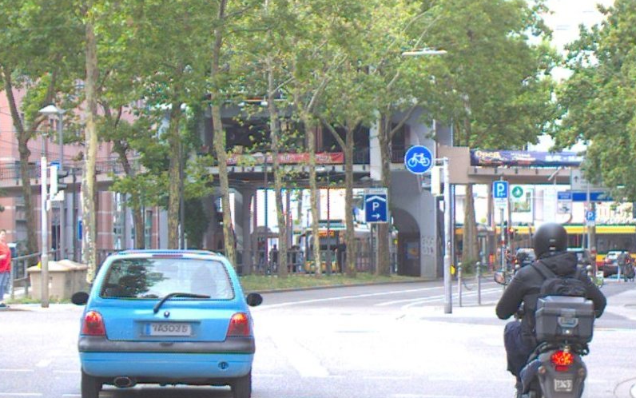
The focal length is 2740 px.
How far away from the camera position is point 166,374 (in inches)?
933

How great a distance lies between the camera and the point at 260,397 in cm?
2576

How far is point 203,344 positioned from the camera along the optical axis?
936 inches

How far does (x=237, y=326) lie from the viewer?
2376 centimetres
